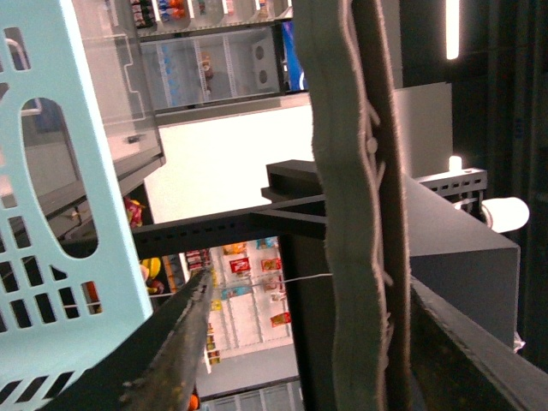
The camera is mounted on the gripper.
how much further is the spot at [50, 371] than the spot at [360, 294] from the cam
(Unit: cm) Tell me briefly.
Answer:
Something like 14.2 cm.
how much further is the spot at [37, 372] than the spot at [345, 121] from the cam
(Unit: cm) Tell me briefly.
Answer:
Something like 14.5 cm.
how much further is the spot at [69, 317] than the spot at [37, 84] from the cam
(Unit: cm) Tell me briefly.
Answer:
Something like 4.6 cm.
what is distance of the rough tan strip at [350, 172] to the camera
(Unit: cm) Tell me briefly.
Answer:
Looks like 6.7 cm.
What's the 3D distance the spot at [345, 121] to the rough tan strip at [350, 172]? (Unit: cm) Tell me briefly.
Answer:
Around 1.0 cm.
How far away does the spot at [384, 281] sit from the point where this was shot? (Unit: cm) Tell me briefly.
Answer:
Close to 7.0 cm.
